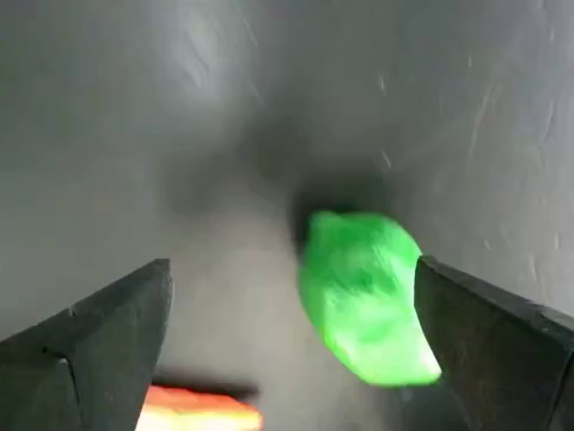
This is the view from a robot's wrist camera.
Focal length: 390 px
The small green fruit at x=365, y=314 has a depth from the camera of 13.2cm.
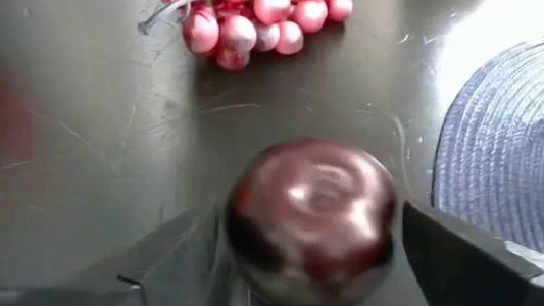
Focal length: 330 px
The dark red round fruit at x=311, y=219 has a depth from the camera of 9.3cm.
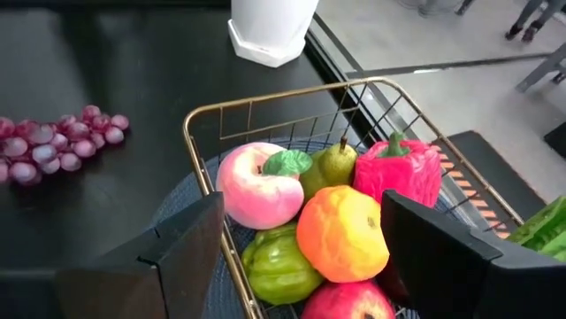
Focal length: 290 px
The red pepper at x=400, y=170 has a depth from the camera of 22.8cm.
